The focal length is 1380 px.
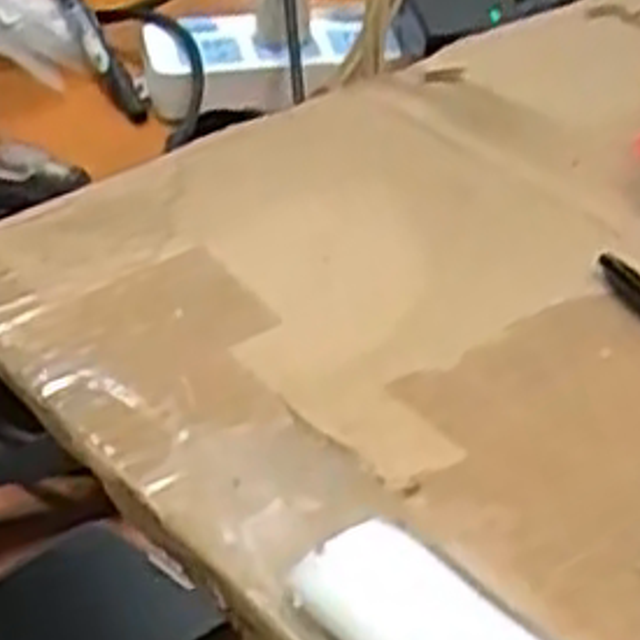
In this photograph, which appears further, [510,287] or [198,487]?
[510,287]

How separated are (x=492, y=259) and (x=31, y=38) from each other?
1.582 ft

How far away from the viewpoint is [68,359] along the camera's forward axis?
337 millimetres

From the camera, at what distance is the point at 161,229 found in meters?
0.386

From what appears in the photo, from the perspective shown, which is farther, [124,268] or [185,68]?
[185,68]

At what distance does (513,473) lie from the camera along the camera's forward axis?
293 millimetres

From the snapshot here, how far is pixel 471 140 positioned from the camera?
419mm

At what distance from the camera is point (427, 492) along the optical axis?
0.290m

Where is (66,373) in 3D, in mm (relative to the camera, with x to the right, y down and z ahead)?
(-62, 13, 335)

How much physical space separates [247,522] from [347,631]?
0.040 metres

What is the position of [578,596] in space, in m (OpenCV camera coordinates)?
(0.049, 0.053, 0.262)

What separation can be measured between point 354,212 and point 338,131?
0.151 ft

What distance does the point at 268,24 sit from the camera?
2.421 feet

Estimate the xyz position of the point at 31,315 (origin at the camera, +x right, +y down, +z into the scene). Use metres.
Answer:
(-0.074, -0.001, 0.353)

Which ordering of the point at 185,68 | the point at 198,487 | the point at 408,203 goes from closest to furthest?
the point at 198,487, the point at 408,203, the point at 185,68

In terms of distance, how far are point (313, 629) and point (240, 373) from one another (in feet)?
0.291

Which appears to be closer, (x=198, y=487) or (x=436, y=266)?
(x=198, y=487)

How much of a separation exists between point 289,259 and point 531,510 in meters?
0.116

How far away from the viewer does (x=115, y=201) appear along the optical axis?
1.316 feet

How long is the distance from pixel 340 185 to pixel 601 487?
145 mm

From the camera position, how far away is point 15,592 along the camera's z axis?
441 millimetres

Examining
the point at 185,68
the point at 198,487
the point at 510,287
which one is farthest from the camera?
the point at 185,68

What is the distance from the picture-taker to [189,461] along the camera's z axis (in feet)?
0.985
